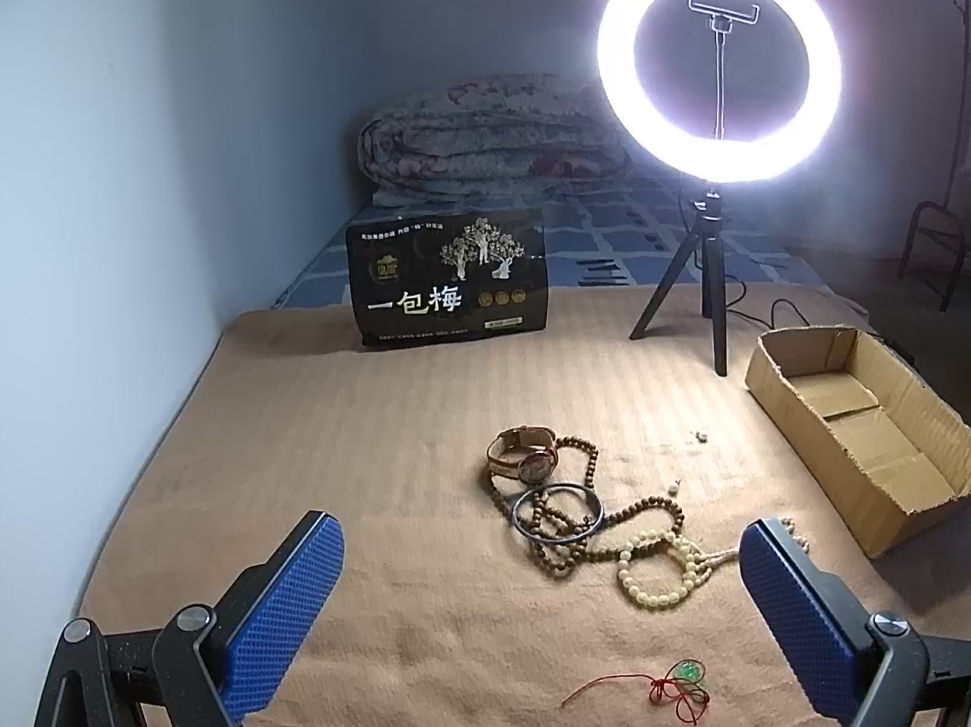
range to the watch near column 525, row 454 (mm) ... 420
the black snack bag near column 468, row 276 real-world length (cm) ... 23.3
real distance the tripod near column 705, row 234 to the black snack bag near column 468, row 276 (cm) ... 27.7
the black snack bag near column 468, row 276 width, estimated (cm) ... 15.0
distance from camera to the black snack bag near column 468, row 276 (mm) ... 549
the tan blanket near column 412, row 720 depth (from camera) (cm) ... 23.4
